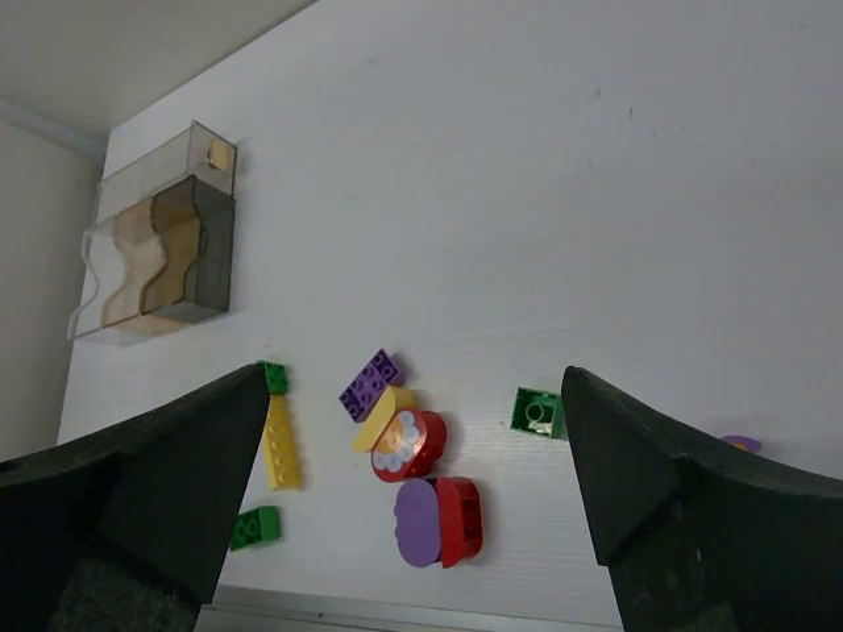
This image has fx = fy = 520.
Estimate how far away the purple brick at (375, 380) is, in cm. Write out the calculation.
Real size ≈ 6.1 cm
Edges: (346, 410), (393, 363)
Size in the image = √((393 - 346)² + (410 - 363)²) = 66 px
Depth = focal length × real size / size in the image = 520 × 6.1 / 66 = 48.1 cm
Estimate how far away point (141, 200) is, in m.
0.674
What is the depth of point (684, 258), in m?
0.362
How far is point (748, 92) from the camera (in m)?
0.365
